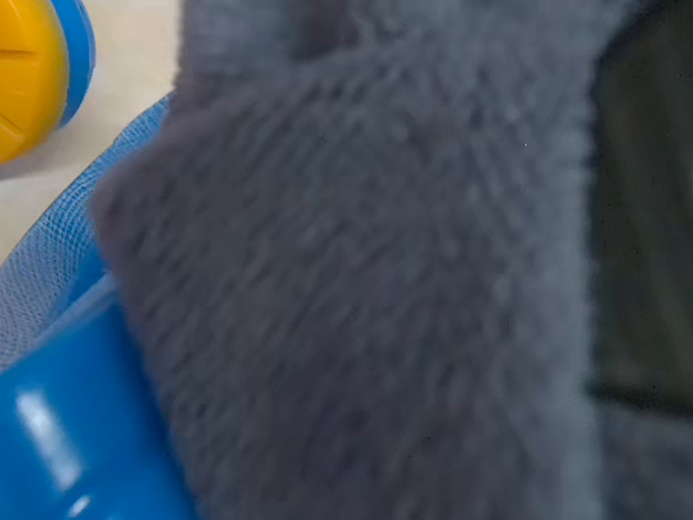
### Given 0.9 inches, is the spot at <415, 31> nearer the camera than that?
no

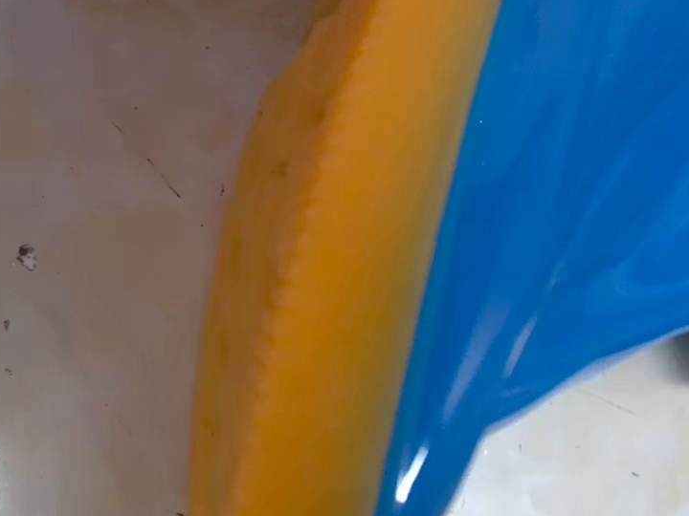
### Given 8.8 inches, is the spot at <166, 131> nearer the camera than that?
yes

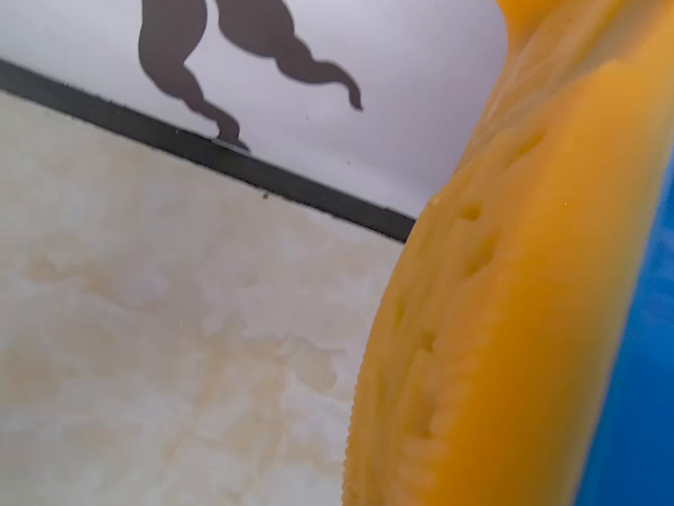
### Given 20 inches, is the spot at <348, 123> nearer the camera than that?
yes

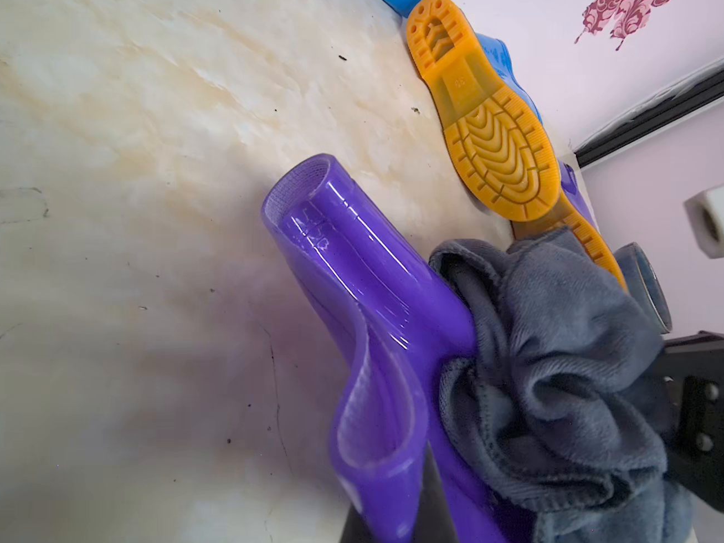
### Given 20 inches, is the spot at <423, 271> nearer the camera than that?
yes

